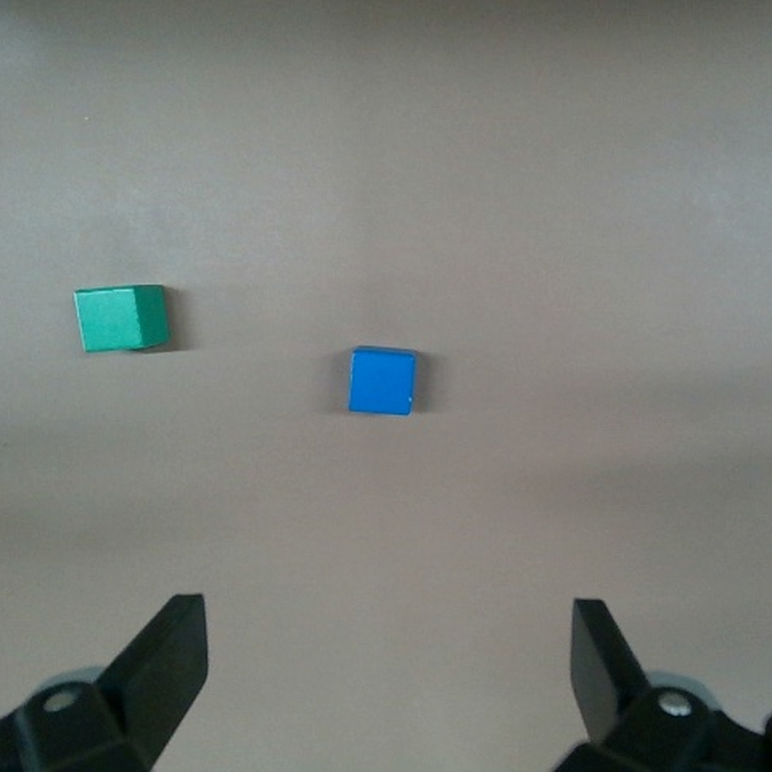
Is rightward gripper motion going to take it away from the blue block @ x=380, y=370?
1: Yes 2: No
1
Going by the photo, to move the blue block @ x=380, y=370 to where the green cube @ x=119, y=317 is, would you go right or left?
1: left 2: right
1
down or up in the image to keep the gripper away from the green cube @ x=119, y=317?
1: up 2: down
2
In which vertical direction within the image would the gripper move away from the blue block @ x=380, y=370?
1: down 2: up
1
